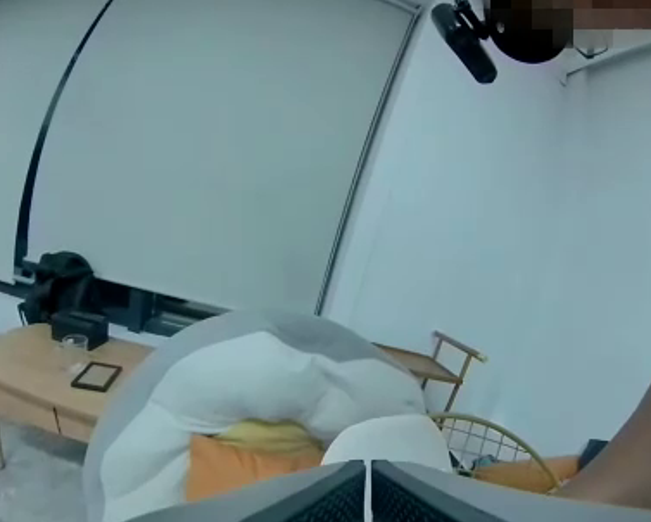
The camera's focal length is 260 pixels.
Q: Okay, the spot at pixel (225, 325) versus the spot at pixel (467, 130): which one's closer to the camera?
A: the spot at pixel (225, 325)
Q: For this image, is the camera closer to the spot at pixel (258, 458) or not, when compared with the spot at pixel (420, 180)? Yes or no?
A: yes
Q: In this image, which is closer: the spot at pixel (556, 261) or the spot at pixel (154, 495)?
A: the spot at pixel (154, 495)
Q: Estimate the camera's range to the spot at pixel (337, 363).
A: 49.0 cm
